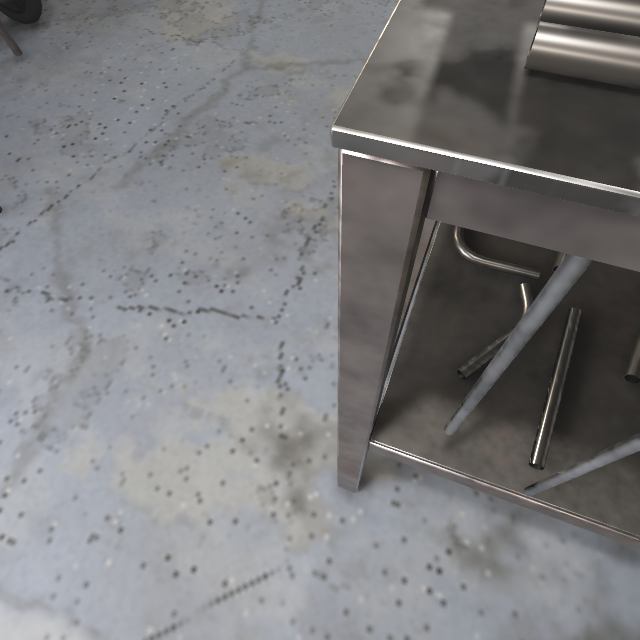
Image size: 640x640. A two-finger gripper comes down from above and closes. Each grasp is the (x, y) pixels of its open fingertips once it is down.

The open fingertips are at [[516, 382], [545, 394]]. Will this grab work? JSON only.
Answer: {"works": false, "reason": "finger_hits_object"}

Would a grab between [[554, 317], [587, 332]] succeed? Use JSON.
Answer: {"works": false, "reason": "off_balance"}

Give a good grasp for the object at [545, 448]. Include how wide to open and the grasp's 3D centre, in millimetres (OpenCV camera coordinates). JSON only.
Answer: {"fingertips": [[541, 378], [569, 389]], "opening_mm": 40, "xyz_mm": [340, 92, 658]}

